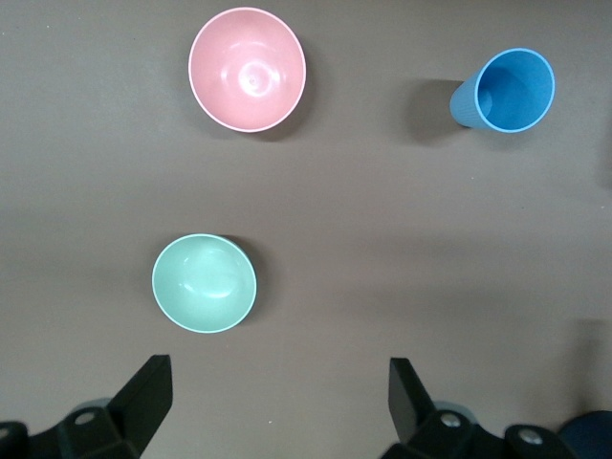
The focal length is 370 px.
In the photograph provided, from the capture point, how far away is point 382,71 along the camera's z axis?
0.472m

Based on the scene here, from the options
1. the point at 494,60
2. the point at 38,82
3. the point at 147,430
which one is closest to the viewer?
the point at 147,430

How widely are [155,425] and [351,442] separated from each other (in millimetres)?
533

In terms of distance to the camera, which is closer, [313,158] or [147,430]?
[147,430]

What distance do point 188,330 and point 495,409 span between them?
19.14 inches

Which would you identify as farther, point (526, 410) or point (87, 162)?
point (526, 410)

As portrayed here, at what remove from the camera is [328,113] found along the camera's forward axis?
483 millimetres

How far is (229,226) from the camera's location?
513 mm

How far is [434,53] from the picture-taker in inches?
18.43

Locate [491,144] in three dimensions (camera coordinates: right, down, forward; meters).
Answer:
(0.245, -0.115, 0.491)

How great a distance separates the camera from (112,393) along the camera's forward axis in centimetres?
56.5

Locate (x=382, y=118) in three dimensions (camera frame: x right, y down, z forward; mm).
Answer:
(98, -148, 484)

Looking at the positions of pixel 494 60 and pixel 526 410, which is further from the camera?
pixel 526 410

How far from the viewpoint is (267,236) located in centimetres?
51.6

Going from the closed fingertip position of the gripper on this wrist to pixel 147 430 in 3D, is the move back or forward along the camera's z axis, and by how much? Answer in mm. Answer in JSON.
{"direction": "back", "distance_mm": 37}

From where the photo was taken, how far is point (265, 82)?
1.527 feet

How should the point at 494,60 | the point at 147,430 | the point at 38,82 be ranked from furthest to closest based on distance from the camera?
1. the point at 38,82
2. the point at 494,60
3. the point at 147,430

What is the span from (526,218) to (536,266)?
0.073 meters

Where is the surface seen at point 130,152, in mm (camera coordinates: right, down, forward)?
(-238, -105, 492)

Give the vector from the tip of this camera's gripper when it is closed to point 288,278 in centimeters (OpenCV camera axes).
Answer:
(-1.8, 0.8, 36.4)

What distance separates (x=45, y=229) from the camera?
51.3 centimetres

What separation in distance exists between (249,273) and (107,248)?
0.205 meters

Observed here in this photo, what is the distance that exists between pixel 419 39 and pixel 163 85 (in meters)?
0.333

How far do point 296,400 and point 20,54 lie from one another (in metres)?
0.606

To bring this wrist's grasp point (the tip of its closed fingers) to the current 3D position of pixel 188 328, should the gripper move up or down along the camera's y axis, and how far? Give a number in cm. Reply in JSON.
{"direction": "down", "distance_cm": 7.0}

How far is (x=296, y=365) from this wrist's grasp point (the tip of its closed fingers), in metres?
0.416

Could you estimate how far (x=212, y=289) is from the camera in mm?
526
